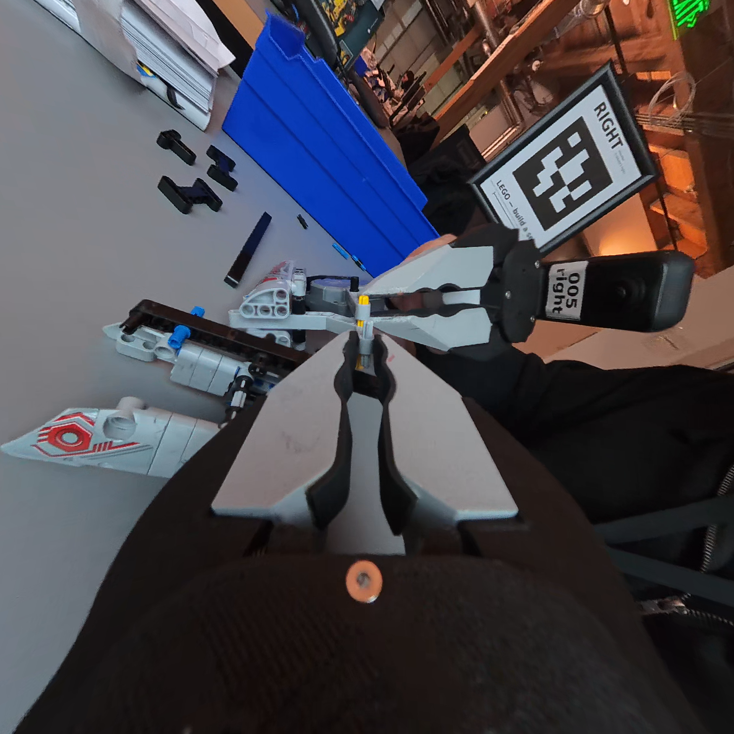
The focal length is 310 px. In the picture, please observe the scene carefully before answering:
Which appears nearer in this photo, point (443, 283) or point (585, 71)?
point (443, 283)

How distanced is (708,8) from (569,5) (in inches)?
42.77

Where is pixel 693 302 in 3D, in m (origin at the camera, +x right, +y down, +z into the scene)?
(2.530, -0.502, 2.385)

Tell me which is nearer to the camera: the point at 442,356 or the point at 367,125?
the point at 442,356

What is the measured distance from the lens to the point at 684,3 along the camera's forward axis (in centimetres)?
247.4

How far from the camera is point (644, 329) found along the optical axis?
6.85 inches

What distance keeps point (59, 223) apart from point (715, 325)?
3336 mm

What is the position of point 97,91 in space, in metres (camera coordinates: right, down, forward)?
(-0.182, -0.186, 0.208)

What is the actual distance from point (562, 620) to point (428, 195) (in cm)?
125.3

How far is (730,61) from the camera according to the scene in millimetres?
2705

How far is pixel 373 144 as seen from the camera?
483 millimetres

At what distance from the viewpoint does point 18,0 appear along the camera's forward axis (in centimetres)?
19.6

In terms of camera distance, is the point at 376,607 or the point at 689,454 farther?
the point at 689,454

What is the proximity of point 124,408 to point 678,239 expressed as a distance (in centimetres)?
668.7

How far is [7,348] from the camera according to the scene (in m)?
0.107

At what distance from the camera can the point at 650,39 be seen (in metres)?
3.454

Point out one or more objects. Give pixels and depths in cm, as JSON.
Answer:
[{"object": "partly built grey lego model", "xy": [278, 306], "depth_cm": 15.0}, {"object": "long black beam", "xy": [250, 248], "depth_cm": 23.7}, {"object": "bright blue plastic bin", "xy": [317, 146], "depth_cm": 32.1}, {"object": "square marker", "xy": [564, 166], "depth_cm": 65.1}]

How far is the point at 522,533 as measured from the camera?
0.060 m
